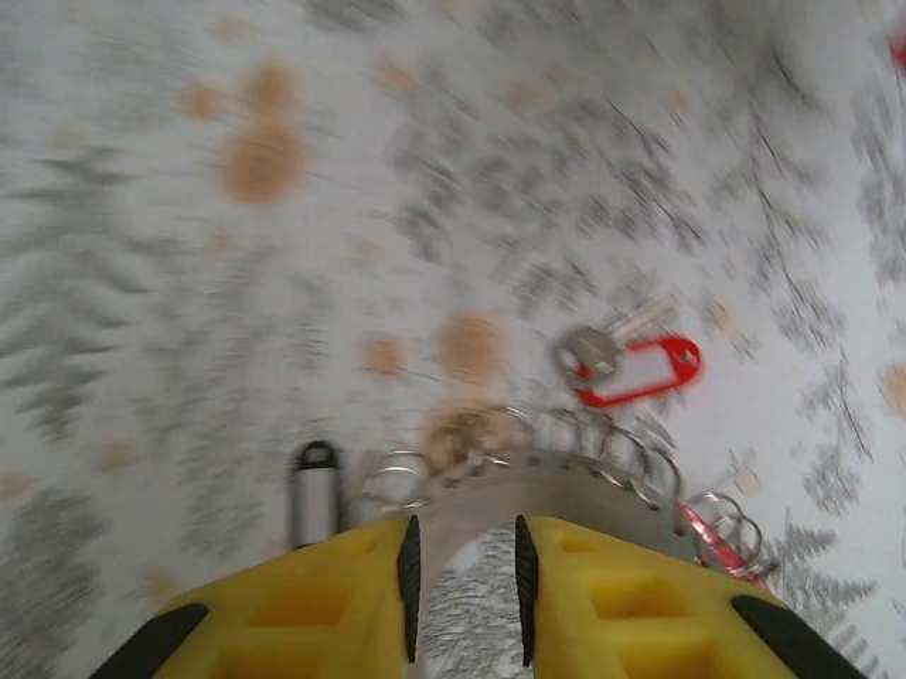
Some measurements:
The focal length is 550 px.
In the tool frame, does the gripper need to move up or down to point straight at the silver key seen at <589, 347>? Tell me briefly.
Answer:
Move down.
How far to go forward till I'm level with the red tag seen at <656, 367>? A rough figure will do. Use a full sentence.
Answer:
Along where the gripper points, the separation between its tips and the red tag seen at <656, 367> is 120 millimeters.
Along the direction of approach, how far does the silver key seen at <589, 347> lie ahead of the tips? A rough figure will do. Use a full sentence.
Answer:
The gripper's remaining advance to be level with the silver key seen at <589, 347> is 129 millimeters.
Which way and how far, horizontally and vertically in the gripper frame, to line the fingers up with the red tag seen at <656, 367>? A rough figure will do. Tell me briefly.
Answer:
You'd move 75 millimeters to the right and 31 millimeters down.
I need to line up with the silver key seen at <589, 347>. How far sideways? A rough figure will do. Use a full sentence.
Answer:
The left/right gap between the gripper fingers and the silver key seen at <589, 347> measures 51 millimeters to the right.
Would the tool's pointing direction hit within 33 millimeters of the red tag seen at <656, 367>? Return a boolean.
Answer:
false
